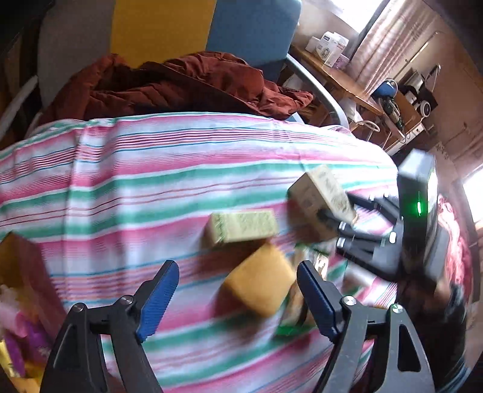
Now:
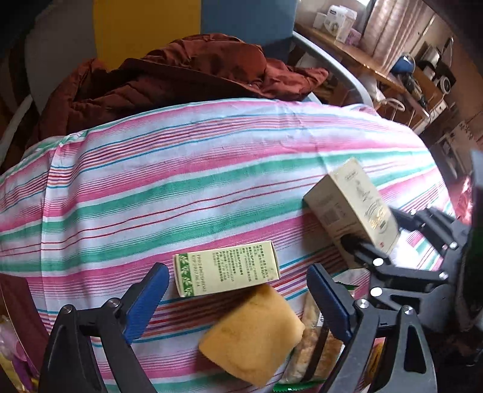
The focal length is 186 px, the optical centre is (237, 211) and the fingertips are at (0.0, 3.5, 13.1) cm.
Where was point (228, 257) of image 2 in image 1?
[245, 218]
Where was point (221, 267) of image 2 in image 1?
[241, 224]
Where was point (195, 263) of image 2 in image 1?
[225, 219]
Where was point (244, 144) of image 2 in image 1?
[250, 149]
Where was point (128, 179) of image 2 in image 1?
[162, 162]
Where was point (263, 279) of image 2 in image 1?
[268, 234]
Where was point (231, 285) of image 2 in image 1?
[248, 236]
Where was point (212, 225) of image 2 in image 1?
[228, 201]
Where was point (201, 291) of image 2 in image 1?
[229, 238]
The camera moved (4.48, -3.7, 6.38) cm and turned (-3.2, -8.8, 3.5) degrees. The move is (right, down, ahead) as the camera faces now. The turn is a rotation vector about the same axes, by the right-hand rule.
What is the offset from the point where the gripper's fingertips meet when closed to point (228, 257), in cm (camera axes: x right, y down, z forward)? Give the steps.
In image 1: (245, 218)
Lens distortion: small
With the camera's turn undone = (245, 218) rotated by (3.2, 8.8, -3.5) degrees = (274, 206)
Parallax in y = 206 - 257 = -51 px
Pixels from centre = 206 - 211 = -5 px
Depth = (focal length × move down - pixels from centre × move ahead) / parallax = (186 × (-3.7) - (-5) × 6.38) / (-51) = (-688.2 - (-31.9)) / (-51) = -656.3 / (-51) = 12.9 cm
Right of the camera = (x - centre x) × depth / focal length = (228 - 237) × 12.9 / 186 = -0.6 cm
Down from the camera = (y - centre y) × depth / focal length = (257 - 211) × 12.9 / 186 = 3.2 cm
Offset = (right, down, depth) - fingertips = (-0.6, 3.2, 12.9) - (0.0, 3.5, 13.1) = (-0.6, -0.3, -0.2) cm
Would the fingertips close on that exact spot? yes
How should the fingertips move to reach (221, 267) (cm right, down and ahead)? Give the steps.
In image 1: (241, 224)
Lens distortion: small
With the camera's turn undone = (241, 224) rotated by (3.2, 8.8, -3.5) degrees = (270, 213)
Parallax in y = 213 - 267 = -54 px
Pixels from centre = 213 - 211 = 2 px
Depth = (focal length × move down - pixels from centre × move ahead) / parallax = (186 × (-3.7) - 2 × 6.38) / (-54) = (-688.2 - 12.76) / (-54) = -700.96 / (-54) = 13.0 cm
Right of the camera ≈ -1.2 cm
Down from the camera ≈ 4.1 cm
Offset = (right, down, depth) - fingertips = (-1.2, 4.1, 13.0) - (0.0, 3.5, 13.1) = (-1.2, 0.6, -0.1) cm
Would the fingertips close on that exact spot? yes
